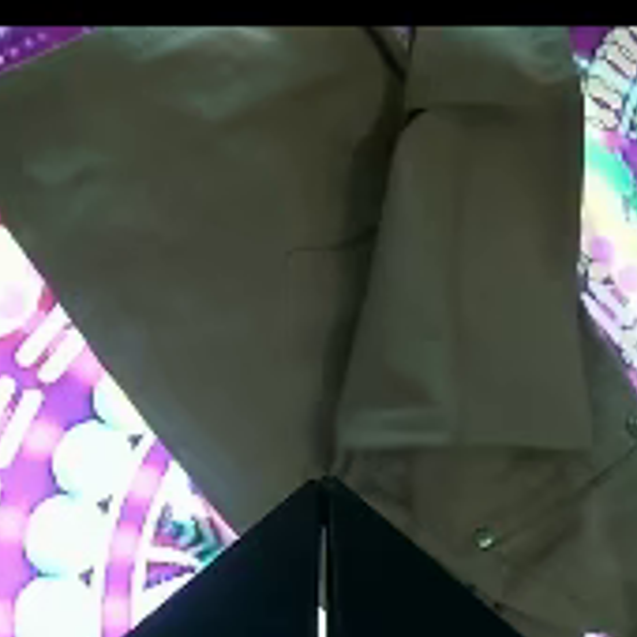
The image puts point 1,166 at a depth of 45 centimeters.
From point 58,474 to point 189,526 it is 7 centimeters.
Between point 380,267 and point 267,58, the distance is 13 centimeters.
Looking through the camera, point 597,294 is about 53 centimeters away.
The camera is separated from point 189,526 by 44 centimeters.
A straight line from point 9,73 to point 597,294 would be 34 centimeters long.
